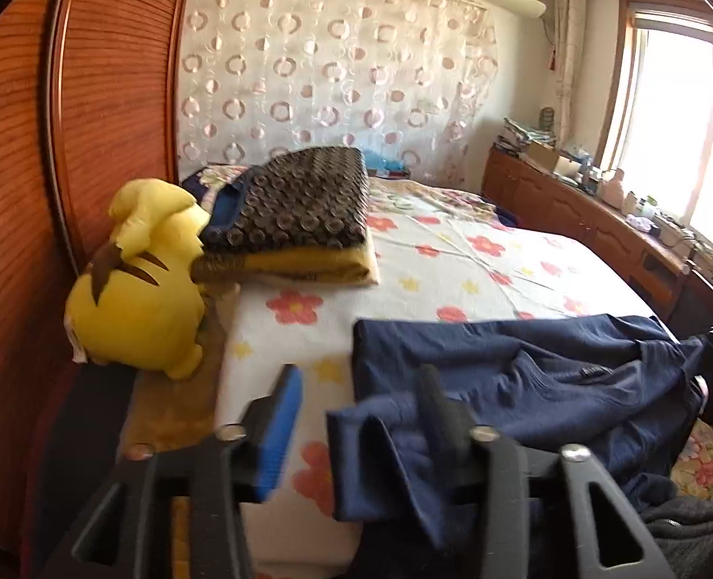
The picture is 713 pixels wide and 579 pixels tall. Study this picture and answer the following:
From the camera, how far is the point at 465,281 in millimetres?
378

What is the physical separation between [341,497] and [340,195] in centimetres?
29.3

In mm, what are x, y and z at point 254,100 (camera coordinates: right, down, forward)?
(-654, -1225, 1721)

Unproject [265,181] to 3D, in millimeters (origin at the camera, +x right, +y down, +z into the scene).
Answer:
(-115, -138, 378)

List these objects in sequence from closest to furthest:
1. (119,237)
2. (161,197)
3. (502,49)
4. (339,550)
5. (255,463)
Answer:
1. (255,463)
2. (339,550)
3. (119,237)
4. (161,197)
5. (502,49)

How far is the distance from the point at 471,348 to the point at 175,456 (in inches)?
8.98

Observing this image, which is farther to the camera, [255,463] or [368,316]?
[368,316]

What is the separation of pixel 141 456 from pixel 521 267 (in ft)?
1.600

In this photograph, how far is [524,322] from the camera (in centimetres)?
28.5

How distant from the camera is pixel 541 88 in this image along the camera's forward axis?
1.828 meters

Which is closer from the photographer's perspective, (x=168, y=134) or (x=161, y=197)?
(x=161, y=197)

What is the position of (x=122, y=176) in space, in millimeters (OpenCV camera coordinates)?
(-681, -336, 704)

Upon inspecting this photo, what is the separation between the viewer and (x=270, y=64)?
1.596 metres

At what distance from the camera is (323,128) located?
1.917 metres

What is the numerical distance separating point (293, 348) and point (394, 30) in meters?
2.186

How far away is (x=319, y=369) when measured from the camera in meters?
0.243

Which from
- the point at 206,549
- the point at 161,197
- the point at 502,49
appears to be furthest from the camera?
the point at 502,49

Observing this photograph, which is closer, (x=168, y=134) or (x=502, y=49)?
(x=168, y=134)

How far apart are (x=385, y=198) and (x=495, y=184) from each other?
4.167 feet

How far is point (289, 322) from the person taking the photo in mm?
281

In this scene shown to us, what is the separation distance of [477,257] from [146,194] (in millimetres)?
549

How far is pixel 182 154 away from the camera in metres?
1.833

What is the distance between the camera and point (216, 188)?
1117mm
